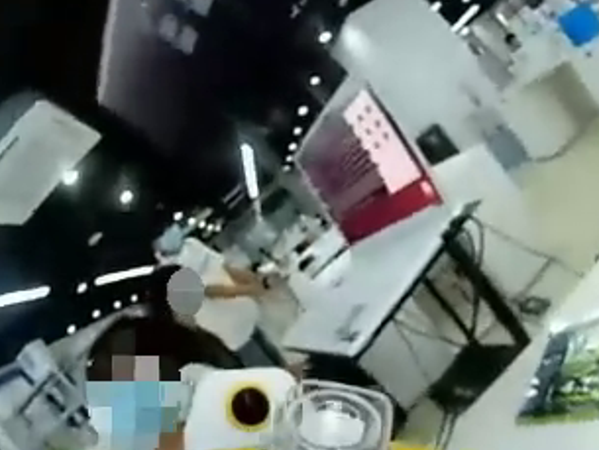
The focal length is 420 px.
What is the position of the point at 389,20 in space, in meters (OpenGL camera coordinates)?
(1.029, 2.455, -4.452)

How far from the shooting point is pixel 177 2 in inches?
22.72

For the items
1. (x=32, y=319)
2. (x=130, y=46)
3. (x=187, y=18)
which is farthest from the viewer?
(x=32, y=319)

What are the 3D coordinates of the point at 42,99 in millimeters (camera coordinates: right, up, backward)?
(-1401, 718, -1888)

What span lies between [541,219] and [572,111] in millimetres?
1398

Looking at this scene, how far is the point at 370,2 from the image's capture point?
14.779 feet

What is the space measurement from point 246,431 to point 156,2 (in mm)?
652

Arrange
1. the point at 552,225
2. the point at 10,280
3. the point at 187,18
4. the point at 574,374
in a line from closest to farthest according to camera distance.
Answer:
the point at 574,374, the point at 187,18, the point at 552,225, the point at 10,280

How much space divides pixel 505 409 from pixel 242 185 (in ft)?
14.74

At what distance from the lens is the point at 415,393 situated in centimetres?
178.6

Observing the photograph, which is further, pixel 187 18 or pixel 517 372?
pixel 187 18

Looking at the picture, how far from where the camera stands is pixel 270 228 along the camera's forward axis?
4.76 meters

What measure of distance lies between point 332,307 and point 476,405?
0.27m

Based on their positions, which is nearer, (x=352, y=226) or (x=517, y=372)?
(x=517, y=372)

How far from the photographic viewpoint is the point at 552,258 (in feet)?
6.51

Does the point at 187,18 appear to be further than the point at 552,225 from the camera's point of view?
No

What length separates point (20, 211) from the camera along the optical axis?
2474 mm

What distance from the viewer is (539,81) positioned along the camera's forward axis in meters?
3.06

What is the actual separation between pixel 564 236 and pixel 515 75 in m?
1.89

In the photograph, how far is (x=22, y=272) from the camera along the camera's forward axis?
11.943 feet

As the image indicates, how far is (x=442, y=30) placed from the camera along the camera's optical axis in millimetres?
4332

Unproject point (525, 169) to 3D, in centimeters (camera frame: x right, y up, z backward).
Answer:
(215.6, 57.7, -357.4)

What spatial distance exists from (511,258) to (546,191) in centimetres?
122.1
